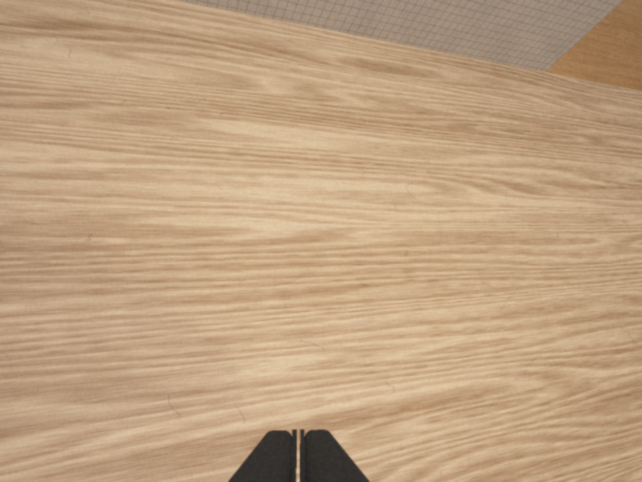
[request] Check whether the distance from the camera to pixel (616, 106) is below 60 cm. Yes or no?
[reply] Yes.
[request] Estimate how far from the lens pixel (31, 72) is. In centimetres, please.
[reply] Approximately 18.7 cm.
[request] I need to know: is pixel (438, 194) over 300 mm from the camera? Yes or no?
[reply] No.
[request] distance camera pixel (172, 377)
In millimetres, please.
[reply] Approximately 159 mm.
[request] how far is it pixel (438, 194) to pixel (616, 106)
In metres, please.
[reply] Approximately 0.211 m.
